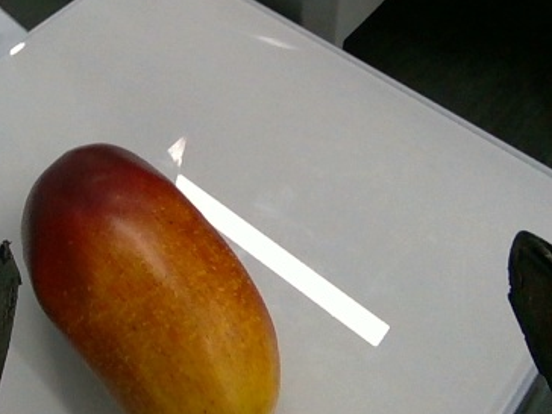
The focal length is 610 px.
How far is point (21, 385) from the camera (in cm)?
21.7
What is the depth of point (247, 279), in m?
0.198
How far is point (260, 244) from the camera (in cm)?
25.2
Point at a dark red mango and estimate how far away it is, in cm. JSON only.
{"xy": [152, 302], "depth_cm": 17.8}
